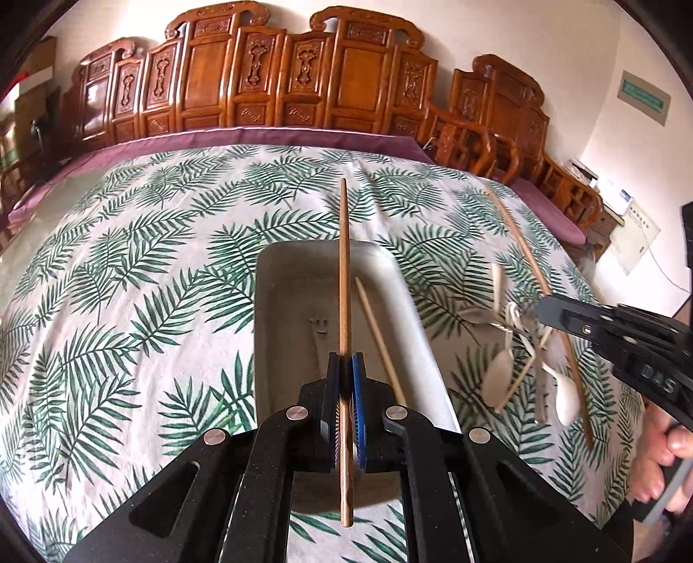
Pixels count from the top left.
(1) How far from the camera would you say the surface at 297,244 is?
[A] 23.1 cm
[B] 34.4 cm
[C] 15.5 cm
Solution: A
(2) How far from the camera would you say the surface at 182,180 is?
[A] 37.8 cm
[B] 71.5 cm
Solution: A
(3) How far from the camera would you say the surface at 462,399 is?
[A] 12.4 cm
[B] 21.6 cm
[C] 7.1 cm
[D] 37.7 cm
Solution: B
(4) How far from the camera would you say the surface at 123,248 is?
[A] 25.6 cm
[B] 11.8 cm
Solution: A
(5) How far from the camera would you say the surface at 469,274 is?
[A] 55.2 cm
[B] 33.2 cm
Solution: B
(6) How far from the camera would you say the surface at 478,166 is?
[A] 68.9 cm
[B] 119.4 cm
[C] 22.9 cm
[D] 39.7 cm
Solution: A
